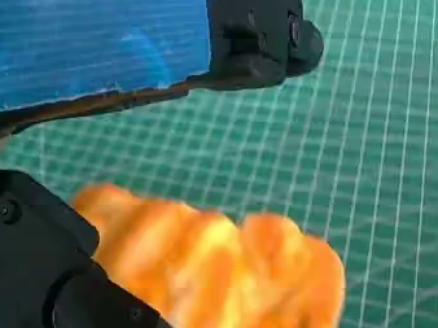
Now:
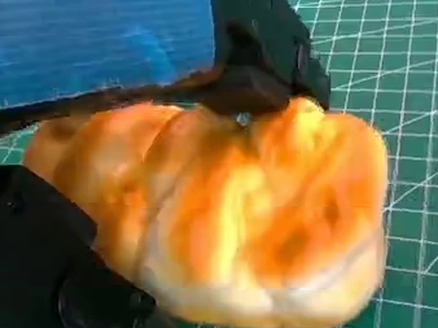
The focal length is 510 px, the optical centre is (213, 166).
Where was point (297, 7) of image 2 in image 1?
[274, 105]
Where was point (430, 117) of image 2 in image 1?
[372, 223]
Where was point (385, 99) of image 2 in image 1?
[340, 202]
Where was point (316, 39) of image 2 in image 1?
[289, 139]
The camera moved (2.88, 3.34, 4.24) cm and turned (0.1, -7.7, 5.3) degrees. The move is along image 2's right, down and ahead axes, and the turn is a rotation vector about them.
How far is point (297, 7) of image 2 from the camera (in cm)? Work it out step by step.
Same point in image 1: (274, 105)
Lens distortion: small
Corrected for the turn = (274, 105) rotated by (-0.1, 7.7, -5.3) degrees = (339, 96)
Parallax in y = 96 - 7 = 89 px
Pixels from centre = 96 - 166 = -70 px
Depth = (focal length * move down - pixels from centre * move ahead) / parallax = (510 * 3.34 - (-70) * 4.24) / 89 = (1703.4 - (-296.8)) / 89 = 2000.2 / 89 = 22.5 cm
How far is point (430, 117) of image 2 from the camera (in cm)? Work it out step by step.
Same point in image 1: (372, 223)
Lens distortion: small
Corrected for the turn = (372, 223) rotated by (-0.1, 7.7, -5.3) degrees = (456, 208)
Parallax in y = 208 - 117 = 91 px
Pixels from centre = 208 - 166 = 42 px
Depth = (focal length * move down - pixels from centre * move ahead) / parallax = (510 * 3.34 - 42 * 4.24) / 91 = (1703.4 - 178.08) / 91 = 1525.32 / 91 = 16.8 cm
